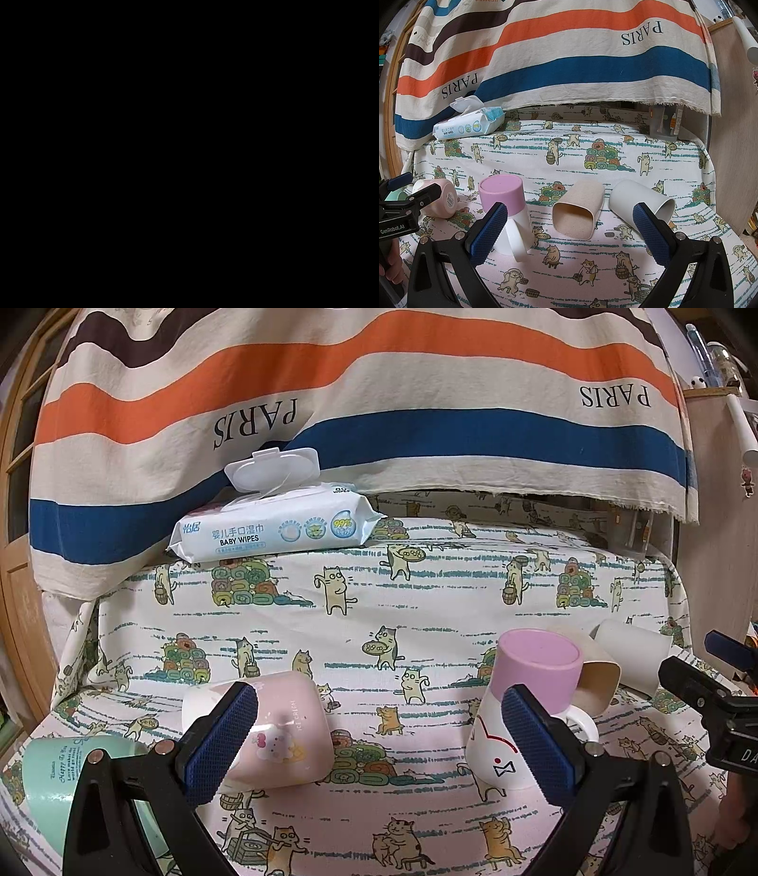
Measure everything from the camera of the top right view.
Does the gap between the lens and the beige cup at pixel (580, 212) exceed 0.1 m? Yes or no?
yes
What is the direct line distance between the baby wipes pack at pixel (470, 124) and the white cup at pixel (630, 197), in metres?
0.376 m
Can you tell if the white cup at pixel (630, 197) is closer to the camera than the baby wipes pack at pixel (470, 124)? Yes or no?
yes
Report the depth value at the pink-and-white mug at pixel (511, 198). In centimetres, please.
16.9 cm
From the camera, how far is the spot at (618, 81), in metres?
0.302 m
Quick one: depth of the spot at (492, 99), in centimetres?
36.6 cm
